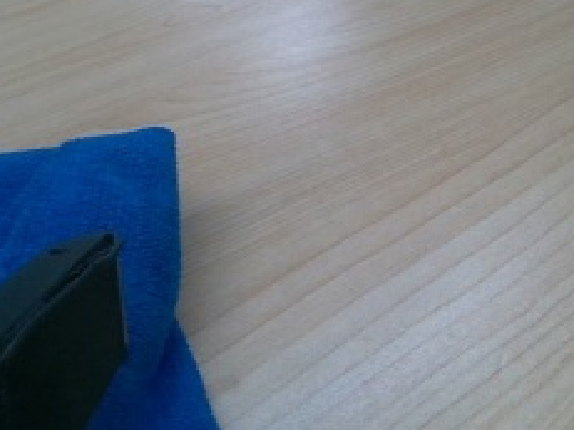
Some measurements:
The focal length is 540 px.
Euclidean the point at column 147, row 304–the point at column 518, row 110 (inches) ... 6.9
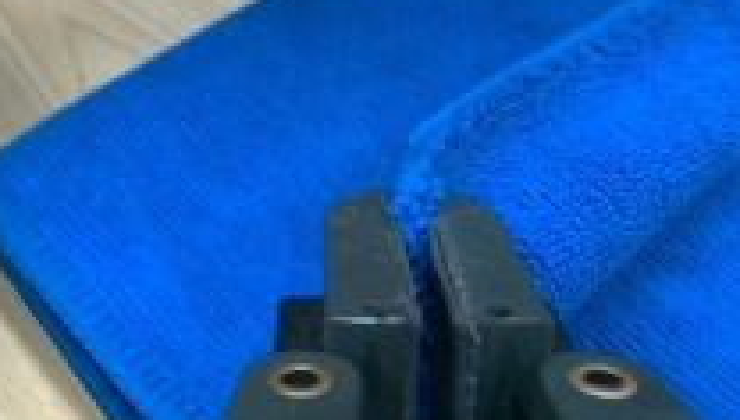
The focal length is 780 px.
Euclidean the point at column 215, row 243–the point at column 528, row 293 (inches) ... 3.5
